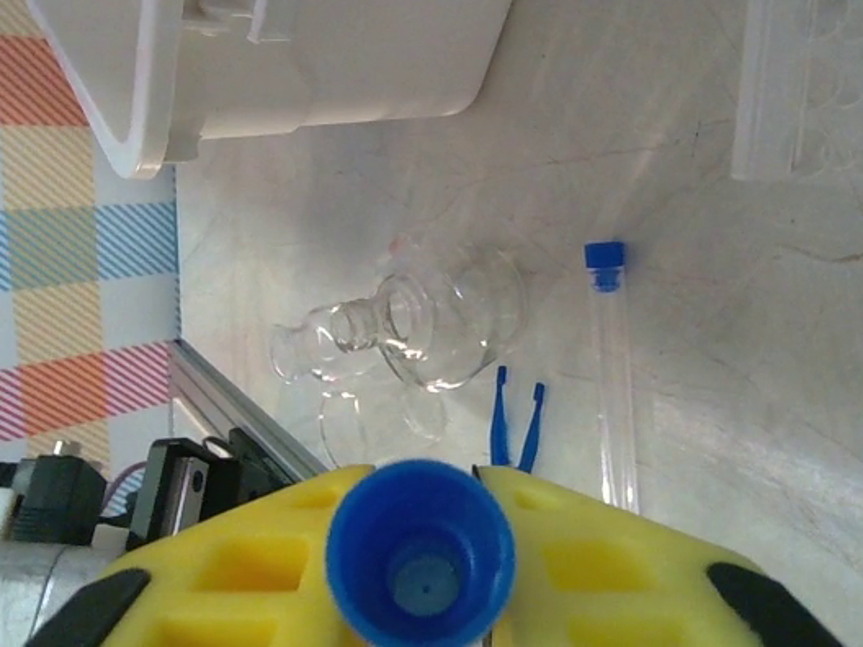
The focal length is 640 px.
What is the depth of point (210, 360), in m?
0.685
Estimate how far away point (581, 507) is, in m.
0.075
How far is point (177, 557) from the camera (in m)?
0.065
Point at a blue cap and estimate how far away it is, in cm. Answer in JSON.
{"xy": [603, 255], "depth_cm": 26.5}
